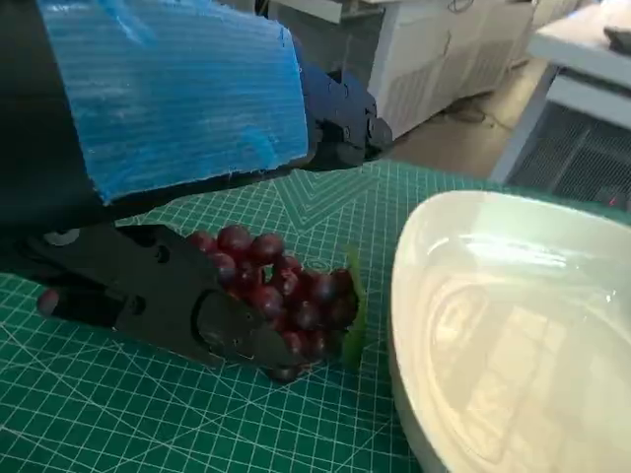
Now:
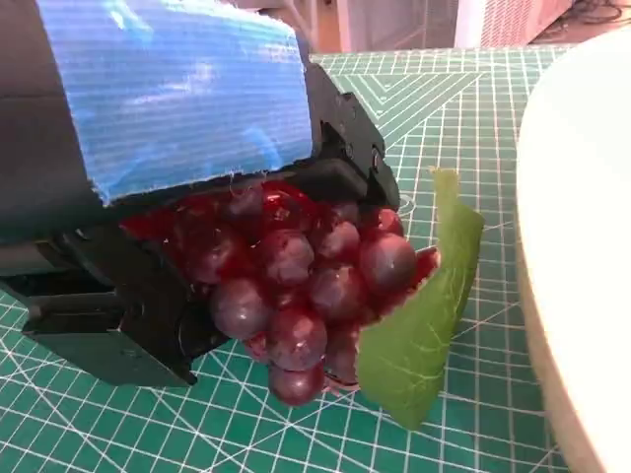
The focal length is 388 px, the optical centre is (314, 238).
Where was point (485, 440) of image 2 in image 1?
[361, 411]
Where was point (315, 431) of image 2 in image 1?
[267, 405]
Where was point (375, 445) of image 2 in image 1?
[302, 414]
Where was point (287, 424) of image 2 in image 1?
[250, 401]
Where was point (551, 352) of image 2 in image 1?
[396, 358]
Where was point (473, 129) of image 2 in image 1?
[372, 222]
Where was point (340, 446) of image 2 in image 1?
[283, 414]
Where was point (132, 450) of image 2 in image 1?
[144, 416]
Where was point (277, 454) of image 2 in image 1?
[244, 418]
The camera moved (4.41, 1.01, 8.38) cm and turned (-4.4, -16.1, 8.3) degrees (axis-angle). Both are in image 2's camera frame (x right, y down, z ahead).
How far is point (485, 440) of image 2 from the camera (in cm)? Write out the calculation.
Match in image 1: (361, 411)
Lens distortion: small
With the camera's turn undone = (361, 411) rotated by (4.4, 16.1, -8.3) degrees = (500, 372)
Shift in y = 372 - 440 = -68 px
Pixels from centre = 372 - 238 = 134 px
Depth = (focal length × move down - pixels from centre × move ahead) / shift = (388 × 1.01 - 134 × 8.38) / (-68) = (391.88 - 1122.92) / (-68) = -731.04 / (-68) = 10.8 cm
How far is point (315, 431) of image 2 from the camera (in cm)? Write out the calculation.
Match in image 1: (267, 405)
Lens distortion: small
With the camera's turn undone = (267, 405) rotated by (4.4, 16.1, -8.3) degrees = (399, 370)
Shift in x = 399 - 315 = 84 px
Pixels from centre = 399 - 314 = 85 px
Depth = (focal length × move right - pixels from centre × move ahead) / shift = (388 × 4.41 - 85 × 8.38) / 84 = (1711.08 - 712.3) / 84 = 998.78 / 84 = 11.9 cm
